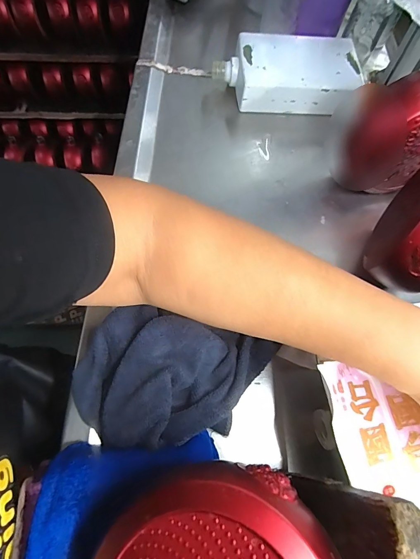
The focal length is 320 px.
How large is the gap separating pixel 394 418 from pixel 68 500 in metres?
0.246

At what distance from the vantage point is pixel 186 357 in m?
0.268

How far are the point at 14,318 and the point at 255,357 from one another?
0.212 metres

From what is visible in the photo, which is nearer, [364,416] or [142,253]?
[142,253]

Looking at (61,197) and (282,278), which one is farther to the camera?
(282,278)

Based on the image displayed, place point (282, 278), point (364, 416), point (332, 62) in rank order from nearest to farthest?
1. point (282, 278)
2. point (364, 416)
3. point (332, 62)

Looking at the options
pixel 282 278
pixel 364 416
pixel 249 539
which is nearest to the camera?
pixel 249 539

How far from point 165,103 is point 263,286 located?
1.275 feet

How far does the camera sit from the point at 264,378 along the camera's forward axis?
1.026 ft

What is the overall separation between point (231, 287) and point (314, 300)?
52 millimetres

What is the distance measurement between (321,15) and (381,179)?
34.1 cm

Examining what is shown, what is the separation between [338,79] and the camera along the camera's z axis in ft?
1.475

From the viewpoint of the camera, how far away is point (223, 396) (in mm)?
269

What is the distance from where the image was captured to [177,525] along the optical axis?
0.536 feet

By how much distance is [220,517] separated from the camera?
0.526 ft

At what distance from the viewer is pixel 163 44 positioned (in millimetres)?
525

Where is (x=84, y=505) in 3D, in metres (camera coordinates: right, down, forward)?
(-0.082, 0.149, 0.211)

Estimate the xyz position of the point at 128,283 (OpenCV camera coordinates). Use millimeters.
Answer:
(-51, 2, 202)

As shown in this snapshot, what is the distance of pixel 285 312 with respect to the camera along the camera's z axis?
199 mm

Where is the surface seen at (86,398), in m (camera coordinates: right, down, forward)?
(-0.105, 0.100, 0.272)

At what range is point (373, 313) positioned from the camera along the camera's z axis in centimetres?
19.8

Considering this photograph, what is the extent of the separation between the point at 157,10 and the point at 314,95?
0.328m

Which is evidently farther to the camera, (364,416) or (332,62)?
(332,62)
